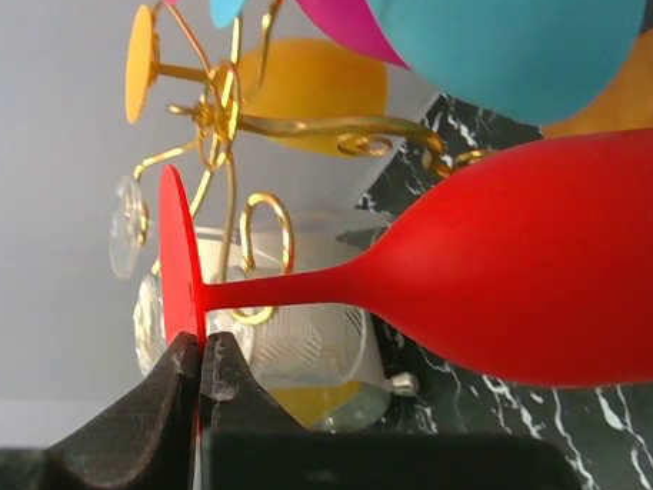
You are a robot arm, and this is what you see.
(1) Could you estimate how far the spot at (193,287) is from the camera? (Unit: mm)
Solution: 150 millimeters.
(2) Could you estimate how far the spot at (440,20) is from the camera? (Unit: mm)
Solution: 269 millimeters.
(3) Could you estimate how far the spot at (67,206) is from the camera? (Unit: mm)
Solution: 710 millimeters.
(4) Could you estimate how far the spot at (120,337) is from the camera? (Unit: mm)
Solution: 959 millimeters.
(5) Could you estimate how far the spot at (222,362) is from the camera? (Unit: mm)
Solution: 116 millimeters.
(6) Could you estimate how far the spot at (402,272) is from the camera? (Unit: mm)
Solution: 175 millimeters.
